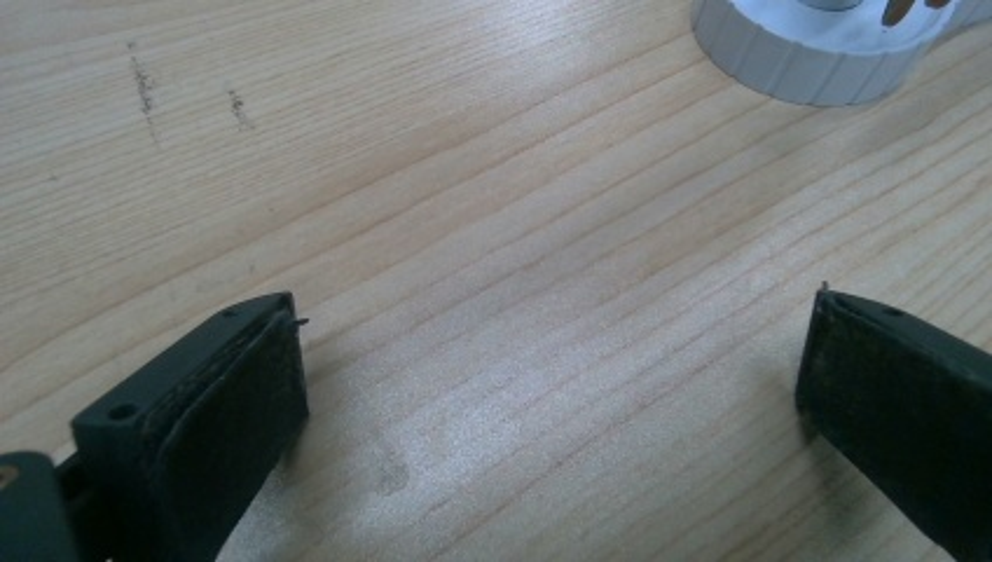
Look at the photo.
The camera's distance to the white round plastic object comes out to 11.9 cm.
